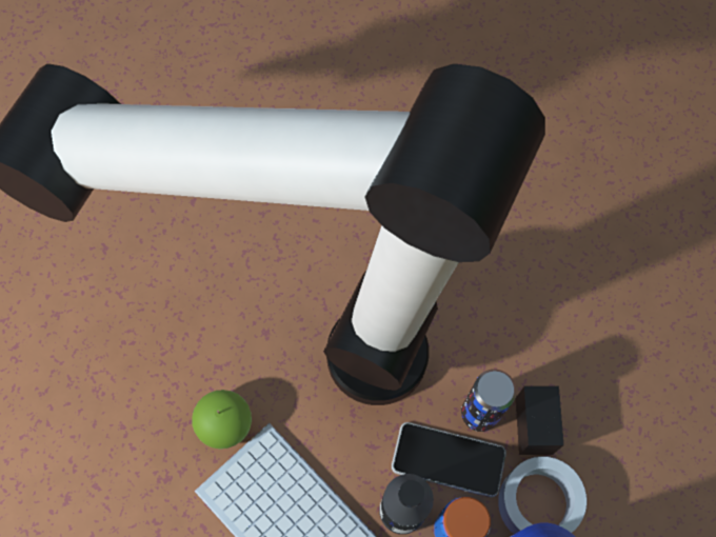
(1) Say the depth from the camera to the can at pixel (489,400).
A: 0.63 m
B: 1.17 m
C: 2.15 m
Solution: B
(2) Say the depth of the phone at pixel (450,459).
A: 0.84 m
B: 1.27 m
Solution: B
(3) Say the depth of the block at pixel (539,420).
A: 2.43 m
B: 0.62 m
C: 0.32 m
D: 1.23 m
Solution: D
